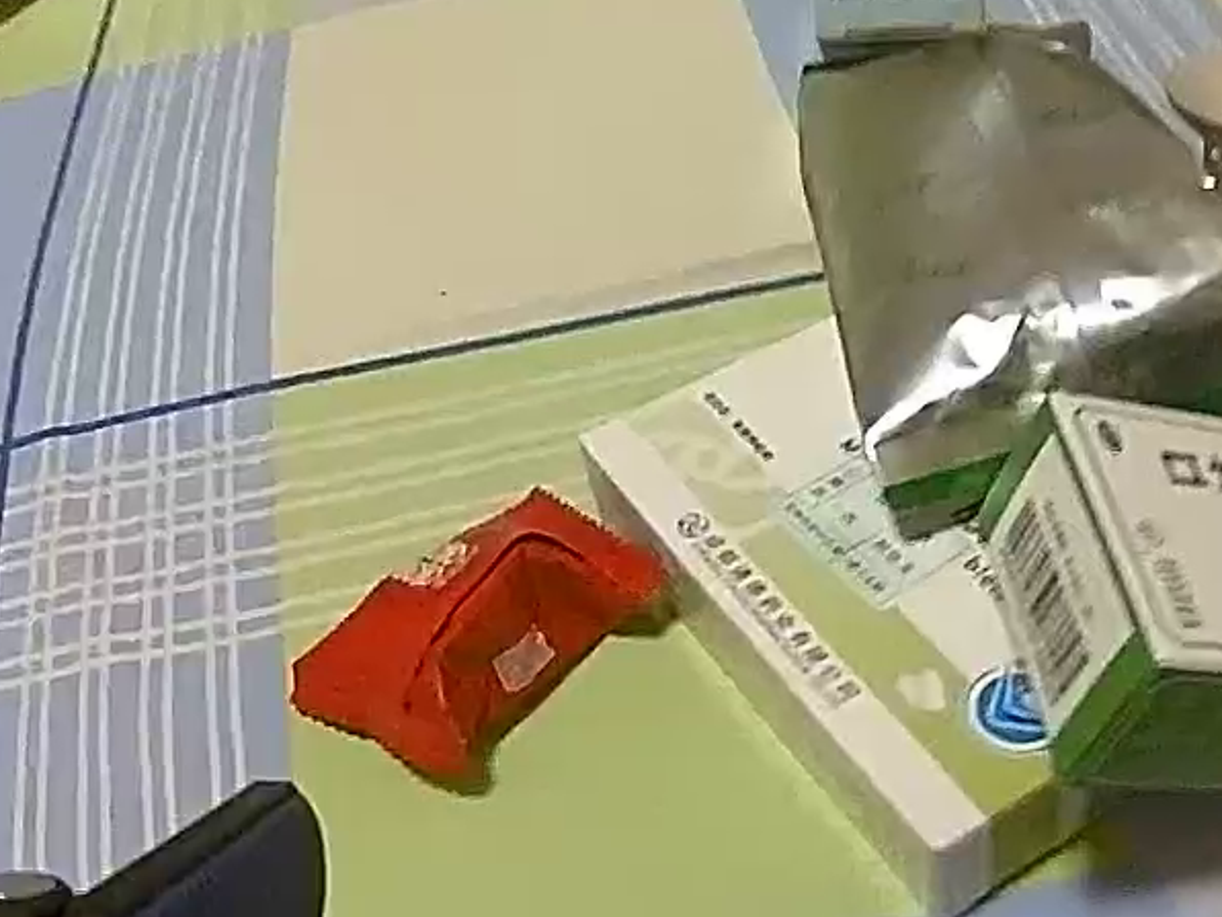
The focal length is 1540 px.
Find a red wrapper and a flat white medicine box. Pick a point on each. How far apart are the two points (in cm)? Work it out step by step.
Red wrapper: at (474, 630), depth ≈ 27.6 cm
Flat white medicine box: at (827, 661), depth ≈ 26.3 cm
Difference in the image plane ≈ 6.4 cm
Depth difference = 27.6 − 26.3 = 1.3 cm
Straight-line distance = √(difference in the image plane² + depth difference²) = √(6.4² + 1.3²) = 6.5 cm
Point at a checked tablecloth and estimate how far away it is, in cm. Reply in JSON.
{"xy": [169, 189], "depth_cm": 41.4}
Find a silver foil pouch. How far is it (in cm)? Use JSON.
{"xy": [1011, 230], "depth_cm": 29.9}
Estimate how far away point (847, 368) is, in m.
0.30
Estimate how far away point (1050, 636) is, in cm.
22.8
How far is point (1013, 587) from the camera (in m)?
0.24
